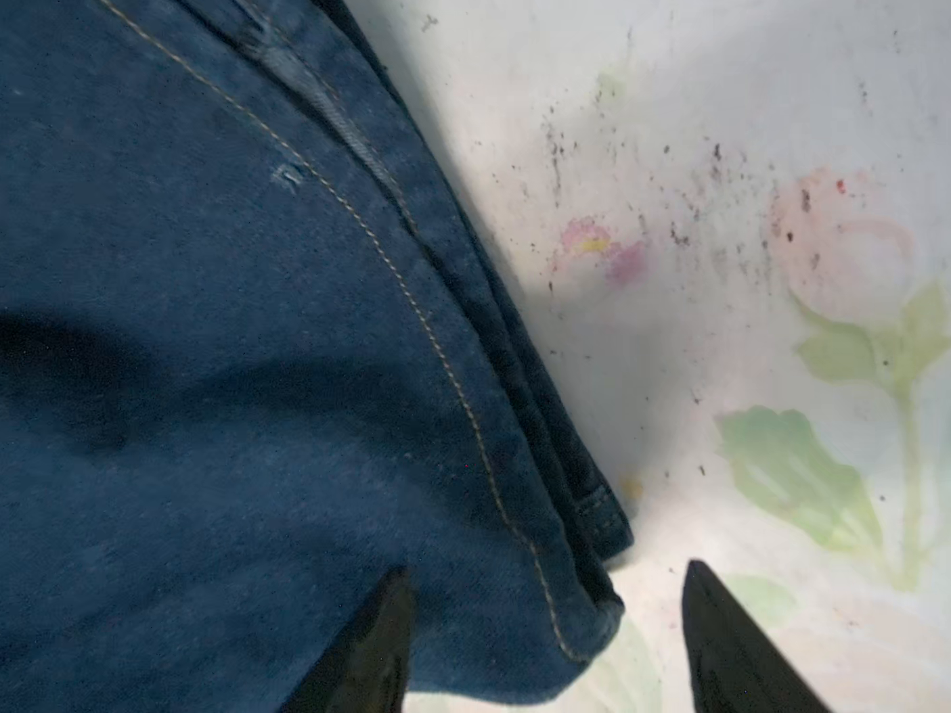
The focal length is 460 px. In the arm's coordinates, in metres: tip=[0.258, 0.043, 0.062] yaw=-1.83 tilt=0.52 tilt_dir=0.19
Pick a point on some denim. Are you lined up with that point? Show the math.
Denim: at (219, 401)
Spot straight below the gripper: (572, 496)
Offset right in the picture ≈ -0.101 m
Offset up in the picture ≈ 0.029 m
Picture right, in the arm's axes = (cos(yaw), sin(yaw)) = (cos(-1.83), sin(-1.83)) = (-0.256, -0.967)
Picture up, in the arm's axes = (-sin(yaw), cos(yaw)) = (0.967, -0.256)
Move = offset right × picture right + offset up × picture up = -0.101 × (-0.256, -0.967) + 0.029 × (0.967, -0.256) = (0.054, 0.090) m
Goal = tip + move = (0.258, 0.043) + (0.054, 0.090) = (0.312, 0.133) m
Length of the move = √(0.054² + 0.090²) = 0.105 m
Lined up (within 0.02 m)? 0.105 ≥ 0.02, so no
